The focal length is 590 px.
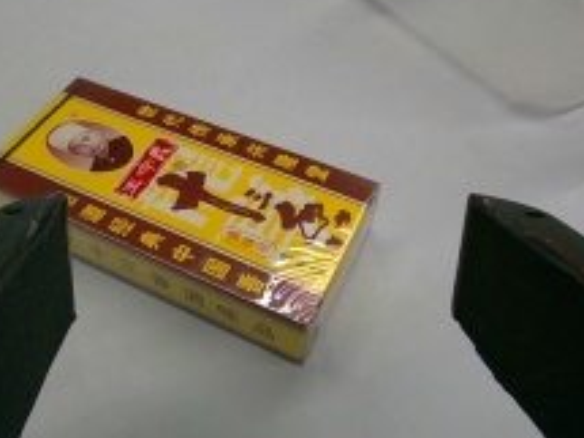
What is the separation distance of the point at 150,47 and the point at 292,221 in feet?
0.453

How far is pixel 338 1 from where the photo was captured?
0.304m

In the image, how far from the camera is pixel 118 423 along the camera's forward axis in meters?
0.163

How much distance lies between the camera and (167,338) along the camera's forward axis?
0.591 ft

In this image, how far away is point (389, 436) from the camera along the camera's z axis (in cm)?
16.8

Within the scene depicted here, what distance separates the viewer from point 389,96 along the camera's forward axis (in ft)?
0.850

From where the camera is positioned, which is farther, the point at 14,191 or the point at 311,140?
the point at 311,140

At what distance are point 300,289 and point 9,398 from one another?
0.342 feet

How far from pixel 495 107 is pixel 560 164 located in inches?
1.43

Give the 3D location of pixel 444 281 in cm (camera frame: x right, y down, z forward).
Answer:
(4.9, 2.0, 20.2)

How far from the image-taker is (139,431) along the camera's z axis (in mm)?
162

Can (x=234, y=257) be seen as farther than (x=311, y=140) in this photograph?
No

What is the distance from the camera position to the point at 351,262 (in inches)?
7.68

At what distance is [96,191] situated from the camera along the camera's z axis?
0.606 ft

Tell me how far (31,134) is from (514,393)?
0.565 ft

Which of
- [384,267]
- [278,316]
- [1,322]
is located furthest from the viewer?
[384,267]

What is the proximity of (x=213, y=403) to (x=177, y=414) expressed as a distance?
1.0 centimetres

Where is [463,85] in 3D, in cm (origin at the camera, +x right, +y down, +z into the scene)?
(7.3, -5.8, 26.7)

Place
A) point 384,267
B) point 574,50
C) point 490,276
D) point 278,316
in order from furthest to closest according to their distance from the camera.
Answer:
point 574,50
point 384,267
point 278,316
point 490,276

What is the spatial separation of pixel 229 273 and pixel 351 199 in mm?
47

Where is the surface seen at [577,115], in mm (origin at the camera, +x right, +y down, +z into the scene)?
(116, -43, 259)

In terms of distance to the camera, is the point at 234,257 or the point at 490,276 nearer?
the point at 490,276

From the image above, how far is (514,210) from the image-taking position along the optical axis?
0.099 metres
